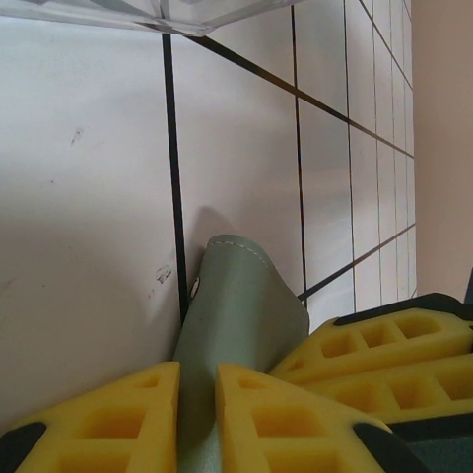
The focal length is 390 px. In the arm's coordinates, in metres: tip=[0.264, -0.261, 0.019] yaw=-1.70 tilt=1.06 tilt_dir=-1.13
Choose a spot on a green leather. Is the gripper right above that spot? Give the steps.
Green leather: pixel (239, 296)
Spot straight below the gripper: (196, 380)
Error right in the image ≈ 0.016 m
Error up in the image ≈ 0.019 m
Image right, in the arm's axes = (cos(yaw), sin(yaw)) = (cos(-1.70), sin(-1.70)) = (-0.129, -0.992)
Image up, in the arm's axes = (-sin(yaw), cos(yaw)) = (0.992, -0.129)
Move = error right × image right + error up × image up = 0.016 × (-0.129, -0.992) + 0.019 × (0.992, -0.129) = (0.017, -0.018) m
New position = tip + move = (0.264, -0.261) + (0.017, -0.018) = (0.281, -0.279) m
Length of the move = √(0.017² + (-0.018)²) = 0.025 m
Lined up (within 0.02 m)? 0.025 ≥ 0.02, so no
